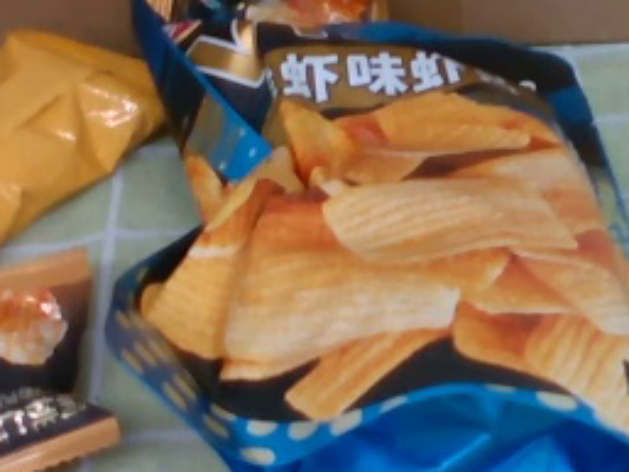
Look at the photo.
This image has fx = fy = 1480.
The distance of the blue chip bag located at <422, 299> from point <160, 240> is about 15.1 cm.
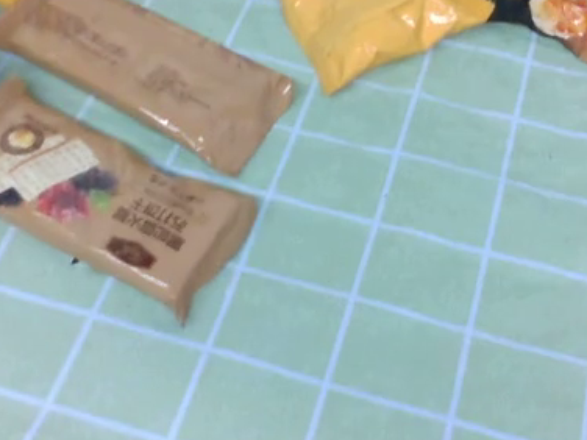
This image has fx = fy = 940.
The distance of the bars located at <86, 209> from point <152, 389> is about 7.9 cm.
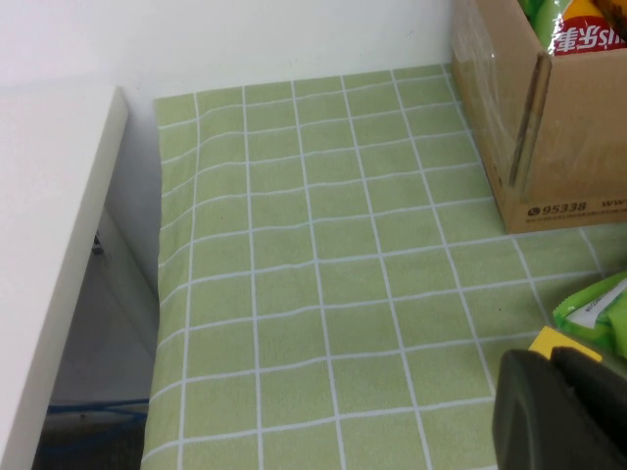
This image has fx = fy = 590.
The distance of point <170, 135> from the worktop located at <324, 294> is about 26.4 cm.
